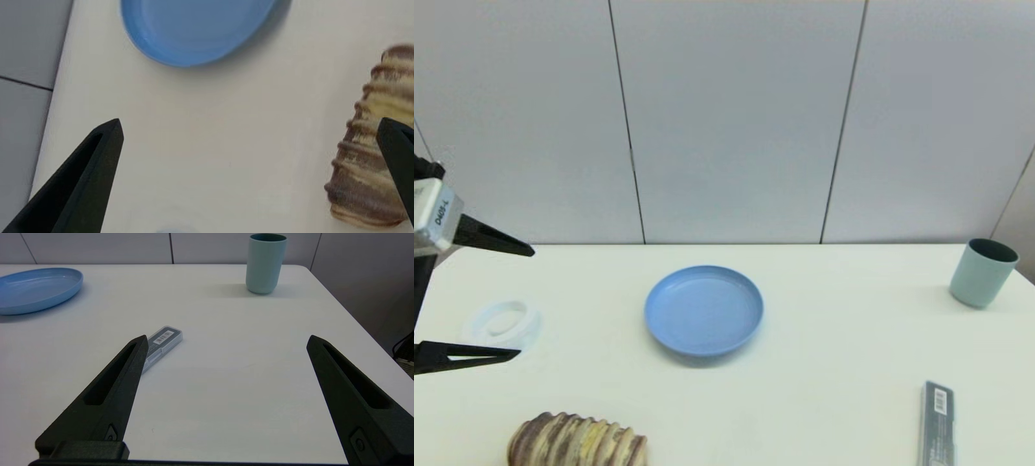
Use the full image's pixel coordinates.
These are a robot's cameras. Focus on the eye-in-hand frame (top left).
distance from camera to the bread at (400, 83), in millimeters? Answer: It's roughly 247 mm from the lens.
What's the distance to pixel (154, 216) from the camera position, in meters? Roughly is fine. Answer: Pixel (154, 216) sits about 0.38 m away.
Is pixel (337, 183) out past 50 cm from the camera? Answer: Nope
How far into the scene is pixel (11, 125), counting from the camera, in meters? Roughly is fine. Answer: Roughly 0.44 m.
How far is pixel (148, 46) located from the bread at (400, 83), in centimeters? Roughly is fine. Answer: Best guess: 26 cm.
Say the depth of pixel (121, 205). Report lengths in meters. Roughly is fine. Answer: 0.40 m, roughly.
